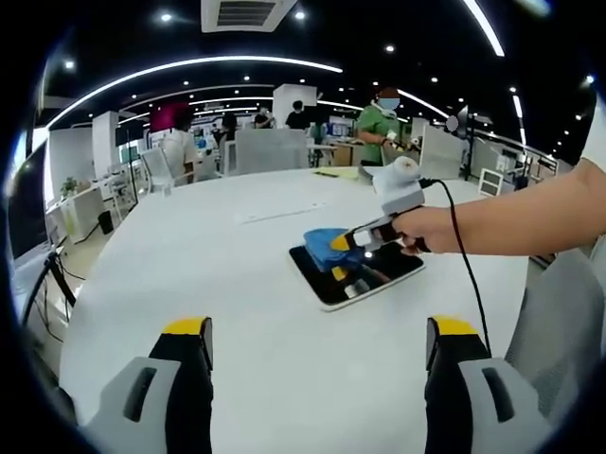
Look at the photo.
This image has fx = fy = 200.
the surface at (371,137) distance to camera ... 148 centimetres.
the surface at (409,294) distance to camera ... 29 centimetres.
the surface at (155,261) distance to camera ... 33 centimetres.
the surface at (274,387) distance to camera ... 16 centimetres.
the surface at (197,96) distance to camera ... 456 centimetres.
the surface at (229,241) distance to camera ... 42 centimetres.
